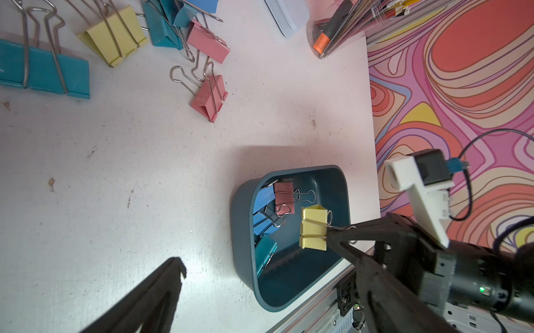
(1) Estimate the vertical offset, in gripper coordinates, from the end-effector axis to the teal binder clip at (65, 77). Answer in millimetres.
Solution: The up/down offset of the teal binder clip at (65, 77) from the tool axis, in the end effector's frame, is 78 mm up.
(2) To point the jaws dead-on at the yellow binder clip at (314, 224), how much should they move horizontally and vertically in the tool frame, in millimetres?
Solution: It's 63 mm to the right and 95 mm down in the gripper's frame.
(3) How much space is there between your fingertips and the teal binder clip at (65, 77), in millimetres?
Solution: Close to 217 mm.
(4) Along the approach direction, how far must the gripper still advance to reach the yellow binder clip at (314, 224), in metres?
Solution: About 0.127 m along the axis.
